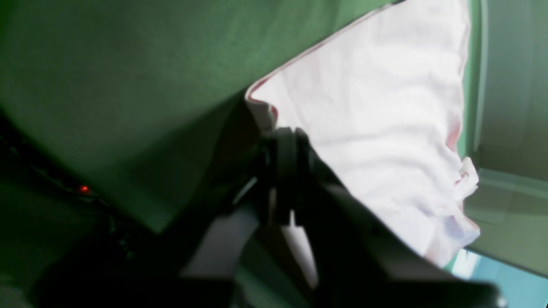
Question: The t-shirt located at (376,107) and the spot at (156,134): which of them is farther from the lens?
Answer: the t-shirt located at (376,107)

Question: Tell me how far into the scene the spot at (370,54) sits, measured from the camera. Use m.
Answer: 0.249 m

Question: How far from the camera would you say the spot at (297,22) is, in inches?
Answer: 7.5 in

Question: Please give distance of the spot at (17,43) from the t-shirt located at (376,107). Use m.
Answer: 0.281 m

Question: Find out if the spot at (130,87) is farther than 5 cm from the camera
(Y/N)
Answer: Y

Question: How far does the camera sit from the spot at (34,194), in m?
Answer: 0.116 m

